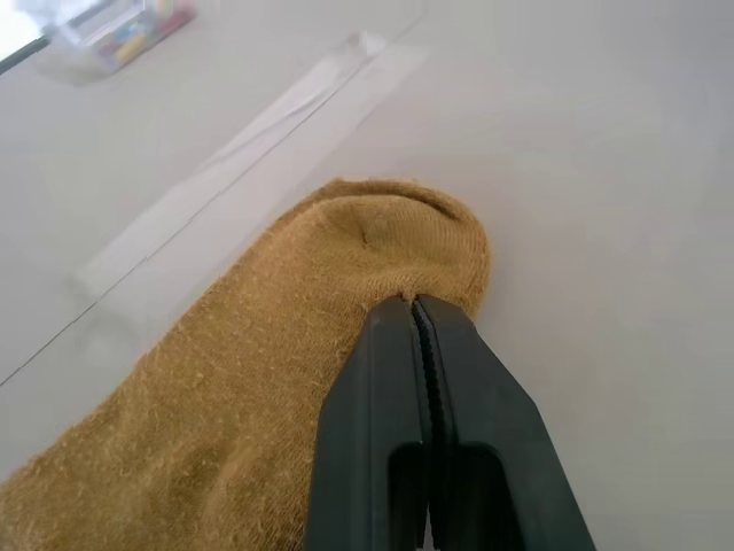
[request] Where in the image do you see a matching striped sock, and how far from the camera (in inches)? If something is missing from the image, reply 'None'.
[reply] None
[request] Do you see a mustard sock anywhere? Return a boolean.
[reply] true
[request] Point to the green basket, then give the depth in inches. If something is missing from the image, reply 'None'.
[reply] None
